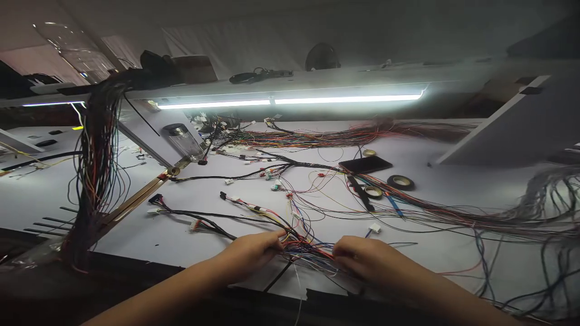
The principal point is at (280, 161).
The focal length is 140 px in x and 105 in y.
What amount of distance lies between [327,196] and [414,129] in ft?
2.111

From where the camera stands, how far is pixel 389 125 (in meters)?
0.707

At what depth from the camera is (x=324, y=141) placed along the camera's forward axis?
66.2 centimetres

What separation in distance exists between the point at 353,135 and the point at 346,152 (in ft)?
0.533

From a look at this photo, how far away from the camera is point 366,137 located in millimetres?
651

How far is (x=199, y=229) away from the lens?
1.186ft

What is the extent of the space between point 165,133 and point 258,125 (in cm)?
52.5

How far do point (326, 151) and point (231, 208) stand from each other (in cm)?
44.8

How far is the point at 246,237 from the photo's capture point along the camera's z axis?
0.270 meters

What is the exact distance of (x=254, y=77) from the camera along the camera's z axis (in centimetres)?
30.9

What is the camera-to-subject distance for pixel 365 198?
1.312ft

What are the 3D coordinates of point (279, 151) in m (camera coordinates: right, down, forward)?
(-0.004, -0.057, 0.623)

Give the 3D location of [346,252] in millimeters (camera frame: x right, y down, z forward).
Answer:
(113, 207, 245)

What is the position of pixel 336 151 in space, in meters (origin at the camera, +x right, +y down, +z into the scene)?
(0.235, -0.056, 0.593)

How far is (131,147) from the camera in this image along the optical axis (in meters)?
0.789

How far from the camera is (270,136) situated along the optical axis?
0.717 m

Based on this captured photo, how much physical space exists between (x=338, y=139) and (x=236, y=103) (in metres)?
0.510
